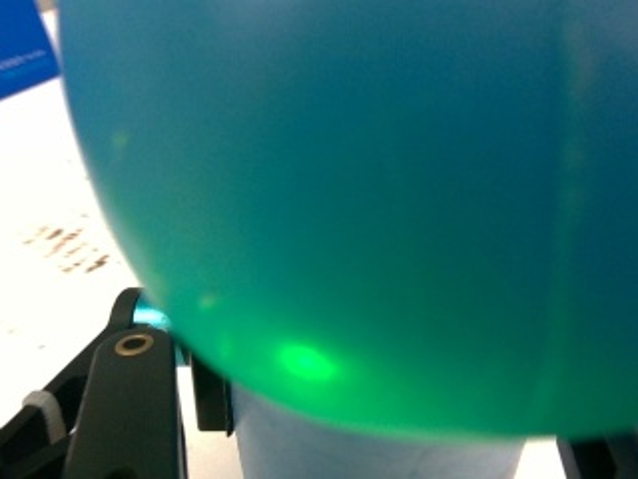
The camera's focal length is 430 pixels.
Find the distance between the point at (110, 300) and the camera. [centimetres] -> approx. 23.2 centimetres
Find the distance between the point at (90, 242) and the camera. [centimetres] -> approx. 26.4 centimetres
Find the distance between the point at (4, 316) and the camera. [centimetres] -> approx. 22.4 centimetres
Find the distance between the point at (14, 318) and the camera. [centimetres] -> approx. 22.3 centimetres
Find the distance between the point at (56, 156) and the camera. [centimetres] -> approx. 33.7 centimetres
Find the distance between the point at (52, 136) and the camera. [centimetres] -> approx. 35.9 centimetres
